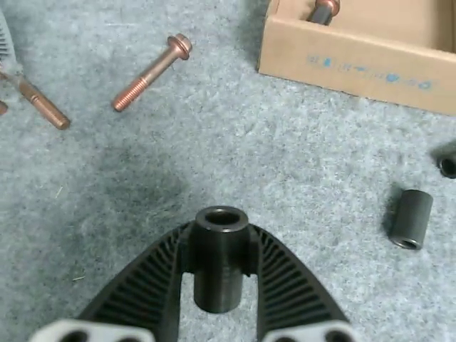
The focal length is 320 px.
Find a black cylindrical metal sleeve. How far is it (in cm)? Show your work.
Position in the image: (407, 233)
Endpoints: (404, 247), (418, 190)
Apparent size = √((418 − 404)² + (247 − 190)²) = 59 px
Actual size ≈ 3.6 cm
Depth = focal length × actual size ÷ apparent size = 320 × 3.6 ÷ 59 = 19.5 cm
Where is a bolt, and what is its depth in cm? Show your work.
Position in the image: (179, 49)
Endpoints: (123, 109), (187, 38)
Apparent size = √((187 − 123)² + (109 − 38)²) = 96 px
Actual size ≈ 7.0 cm
Depth = focal length × actual size ÷ apparent size = 320 × 7.0 ÷ 96 = 23.3 cm
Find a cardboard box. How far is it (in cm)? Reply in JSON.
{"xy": [383, 50], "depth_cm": 19.8}
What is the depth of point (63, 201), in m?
0.20
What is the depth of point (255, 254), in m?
0.11
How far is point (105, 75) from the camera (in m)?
0.24
